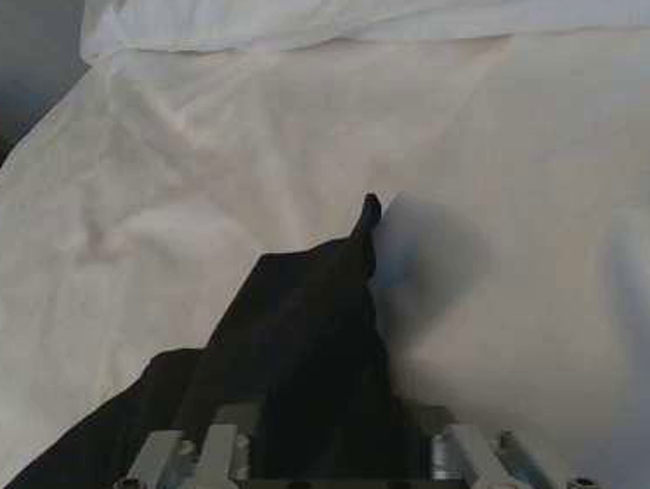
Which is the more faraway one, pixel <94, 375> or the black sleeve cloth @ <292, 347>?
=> Pixel <94, 375>.
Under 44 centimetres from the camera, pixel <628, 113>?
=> Yes.
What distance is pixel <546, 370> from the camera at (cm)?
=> 20.7 centimetres.
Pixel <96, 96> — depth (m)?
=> 0.989 metres.
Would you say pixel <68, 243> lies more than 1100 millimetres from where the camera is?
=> No.
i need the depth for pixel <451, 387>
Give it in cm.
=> 22.7 centimetres.
